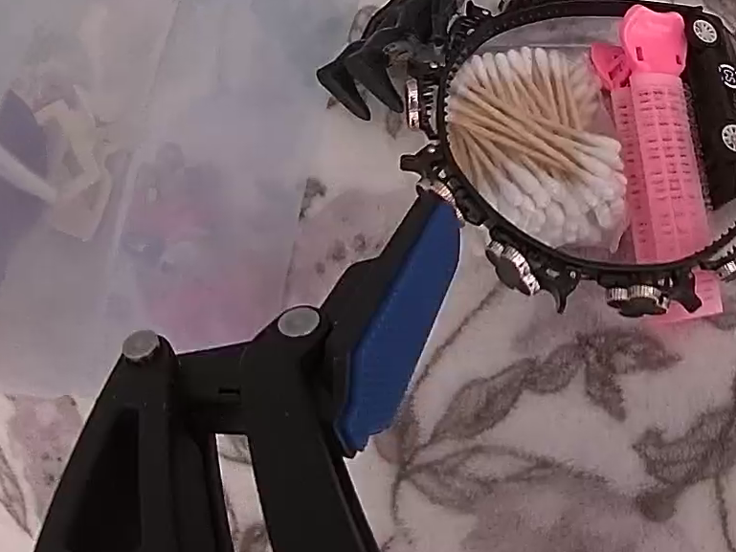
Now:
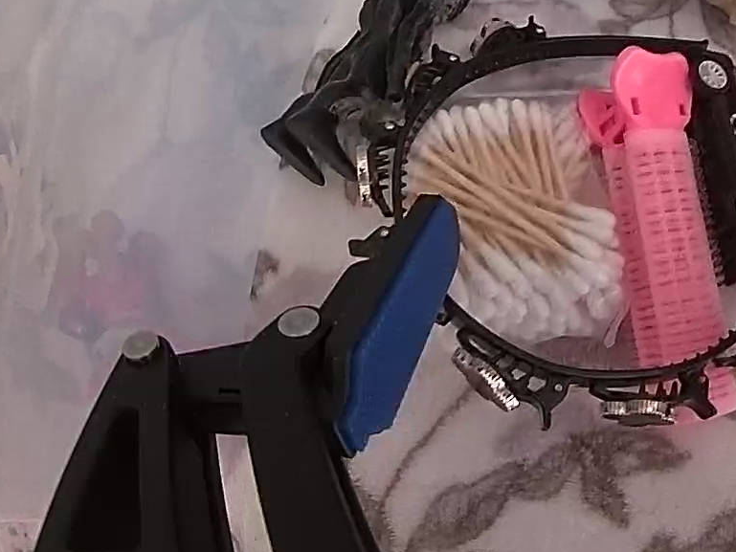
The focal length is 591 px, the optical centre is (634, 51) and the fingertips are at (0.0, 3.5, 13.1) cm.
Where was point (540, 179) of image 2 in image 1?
[557, 113]
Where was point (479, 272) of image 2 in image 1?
[506, 185]
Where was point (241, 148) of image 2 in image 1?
[292, 89]
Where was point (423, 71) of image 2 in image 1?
[460, 22]
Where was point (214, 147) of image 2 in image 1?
[267, 89]
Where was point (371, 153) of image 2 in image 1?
[419, 87]
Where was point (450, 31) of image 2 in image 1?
out of view
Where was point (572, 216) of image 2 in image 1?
[585, 143]
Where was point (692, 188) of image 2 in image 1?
[685, 124]
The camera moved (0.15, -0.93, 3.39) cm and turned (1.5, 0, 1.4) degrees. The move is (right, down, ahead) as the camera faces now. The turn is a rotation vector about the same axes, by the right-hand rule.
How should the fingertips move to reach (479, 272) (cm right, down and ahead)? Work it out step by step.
Match in image 1: (506, 185)
Lens distortion: too large to triangulate
Depth ≈ 13.3 cm
Right of the camera ≈ -3.8 cm
Down from the camera ≈ 5.4 cm
From the fingertips = (right, down, depth) − fingertips = (-3.8, 5.4, 13.3) − (0.0, 3.5, 13.1) = (-3.8, 1.9, 0.2) cm
Would the fingertips close on that exact spot? no
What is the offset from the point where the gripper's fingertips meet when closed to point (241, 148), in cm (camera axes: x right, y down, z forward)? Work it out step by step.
Match in image 1: (292, 89)
Lens distortion: too large to triangulate
Depth ≈ 14.1 cm
Right of the camera ≈ -11.3 cm
Down from the camera ≈ 2.8 cm
From the fingertips = (right, down, depth) − fingertips = (-11.3, 2.8, 14.1) − (0.0, 3.5, 13.1) = (-11.3, -0.7, 1.0) cm
Would the fingertips close on that exact spot? no
